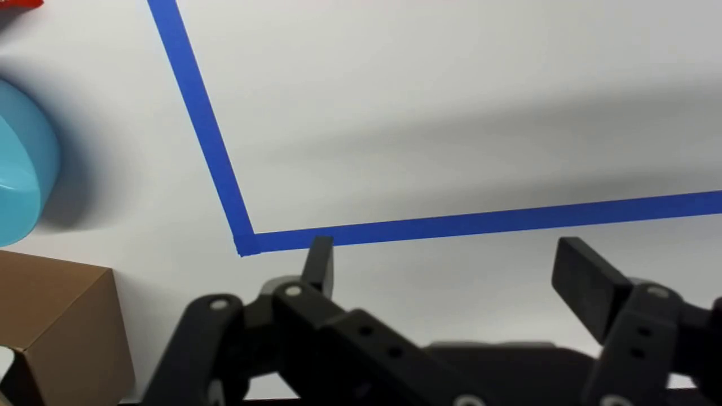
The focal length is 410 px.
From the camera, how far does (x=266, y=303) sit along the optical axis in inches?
4.59

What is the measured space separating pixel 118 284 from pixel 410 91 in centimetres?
37.3

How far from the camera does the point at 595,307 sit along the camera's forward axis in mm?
132

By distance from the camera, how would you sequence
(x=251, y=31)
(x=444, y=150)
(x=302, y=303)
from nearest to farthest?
(x=302, y=303) < (x=251, y=31) < (x=444, y=150)

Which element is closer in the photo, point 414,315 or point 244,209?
point 244,209

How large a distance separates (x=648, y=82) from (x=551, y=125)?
72 millimetres

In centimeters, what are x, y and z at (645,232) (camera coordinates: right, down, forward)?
(24.2, 2.3, 35.6)

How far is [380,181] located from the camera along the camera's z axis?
36.3 centimetres

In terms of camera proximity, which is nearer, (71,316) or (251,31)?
(251,31)

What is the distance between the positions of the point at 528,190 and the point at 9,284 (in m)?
0.50

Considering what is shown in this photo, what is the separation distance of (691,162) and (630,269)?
0.10 m

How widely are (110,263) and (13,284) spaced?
8.4 cm

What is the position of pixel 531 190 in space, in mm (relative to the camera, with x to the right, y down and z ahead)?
(143, -12, 353)

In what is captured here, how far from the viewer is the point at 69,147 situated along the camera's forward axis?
0.38m

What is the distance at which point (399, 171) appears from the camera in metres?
0.36

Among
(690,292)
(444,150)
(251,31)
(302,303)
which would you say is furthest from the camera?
(690,292)

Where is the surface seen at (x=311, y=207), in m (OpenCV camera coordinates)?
(-0.048, 0.003, 0.382)

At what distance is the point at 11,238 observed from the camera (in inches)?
14.81

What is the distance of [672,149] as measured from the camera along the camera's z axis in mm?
327

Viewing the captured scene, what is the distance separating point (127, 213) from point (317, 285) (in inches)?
14.02

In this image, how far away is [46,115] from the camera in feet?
1.20

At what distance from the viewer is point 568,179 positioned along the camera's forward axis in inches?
13.61

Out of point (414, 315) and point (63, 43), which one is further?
point (414, 315)
